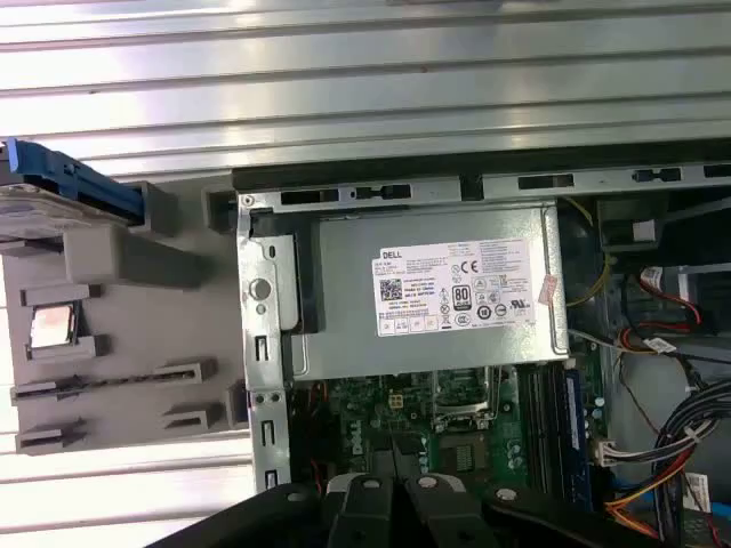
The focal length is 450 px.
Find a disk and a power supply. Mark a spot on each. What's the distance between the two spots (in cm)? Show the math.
Disk: at (48, 196), depth ≈ 24.2 cm
Power supply: at (440, 291), depth ≈ 22.0 cm
Offset across the image ≈ 21.4 cm
Depth offset = 24.2 - 22.0 = 2.2 cm
Total distance = √(offset across the image² + depth offset²) = √(21.4² + 2.2²) = 21.5 cm
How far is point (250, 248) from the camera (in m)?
0.206
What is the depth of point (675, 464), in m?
0.310
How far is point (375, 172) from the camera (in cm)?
21.0
